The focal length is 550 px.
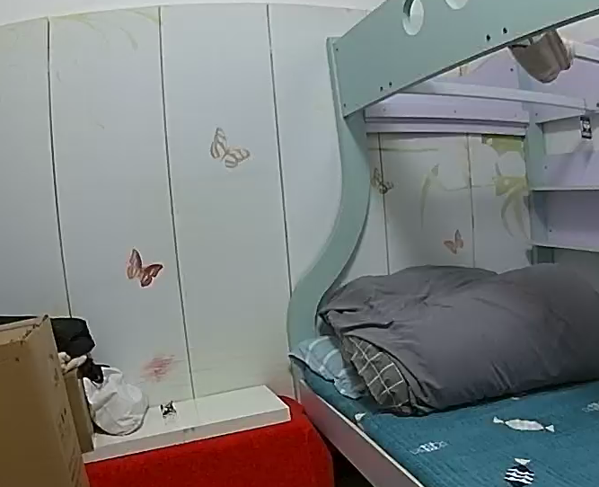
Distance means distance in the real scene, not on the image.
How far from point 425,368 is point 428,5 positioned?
39.10 inches

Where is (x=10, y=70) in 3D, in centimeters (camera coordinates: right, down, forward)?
(-100.0, -67.8, 172.7)

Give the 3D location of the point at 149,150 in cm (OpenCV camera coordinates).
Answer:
(-51.5, -34.3, 188.5)

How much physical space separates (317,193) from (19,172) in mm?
1074

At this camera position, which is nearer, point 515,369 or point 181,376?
point 515,369

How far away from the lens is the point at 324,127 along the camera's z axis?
207.0 centimetres

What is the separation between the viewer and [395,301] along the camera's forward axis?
177.9cm

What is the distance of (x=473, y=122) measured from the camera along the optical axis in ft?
7.267

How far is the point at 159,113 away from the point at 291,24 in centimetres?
61.0

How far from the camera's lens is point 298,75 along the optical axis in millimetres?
2039

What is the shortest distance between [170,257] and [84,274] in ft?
1.003

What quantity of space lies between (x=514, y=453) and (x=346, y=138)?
51.50 inches

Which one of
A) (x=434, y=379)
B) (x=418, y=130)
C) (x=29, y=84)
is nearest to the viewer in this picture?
(x=434, y=379)

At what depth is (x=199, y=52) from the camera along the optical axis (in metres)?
1.933

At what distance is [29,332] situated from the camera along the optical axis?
1.155 m

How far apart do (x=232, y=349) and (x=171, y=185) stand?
63.4cm

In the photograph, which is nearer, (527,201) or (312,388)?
(312,388)

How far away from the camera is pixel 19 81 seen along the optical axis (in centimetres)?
173.8

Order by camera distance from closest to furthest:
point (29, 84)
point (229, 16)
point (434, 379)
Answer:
point (434, 379)
point (29, 84)
point (229, 16)

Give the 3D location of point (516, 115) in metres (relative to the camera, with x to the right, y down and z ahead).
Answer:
(0.938, -0.606, 2.277)

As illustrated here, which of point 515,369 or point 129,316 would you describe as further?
point 129,316

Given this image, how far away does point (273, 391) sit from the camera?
79.66 inches

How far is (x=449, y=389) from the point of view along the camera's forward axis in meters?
1.445
